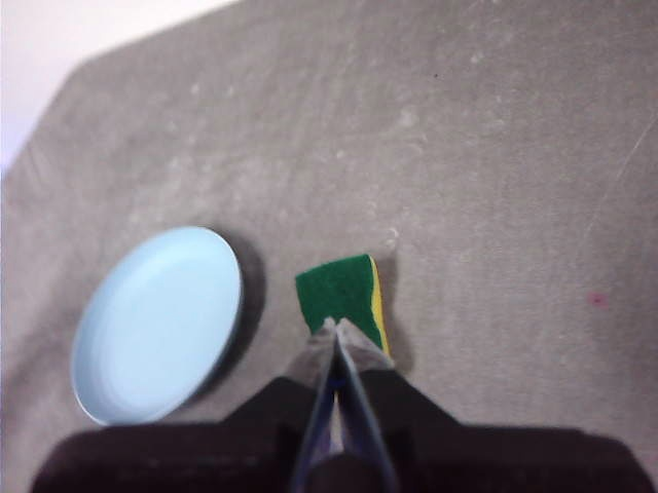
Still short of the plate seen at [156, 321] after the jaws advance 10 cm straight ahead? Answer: Yes
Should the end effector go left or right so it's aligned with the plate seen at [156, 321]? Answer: Left
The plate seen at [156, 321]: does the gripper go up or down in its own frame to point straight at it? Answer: Down
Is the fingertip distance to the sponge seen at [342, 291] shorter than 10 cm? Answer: No
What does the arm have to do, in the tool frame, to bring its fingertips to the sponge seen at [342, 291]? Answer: Right by 0.5 cm, down by 9.1 cm, forward by 20.7 cm
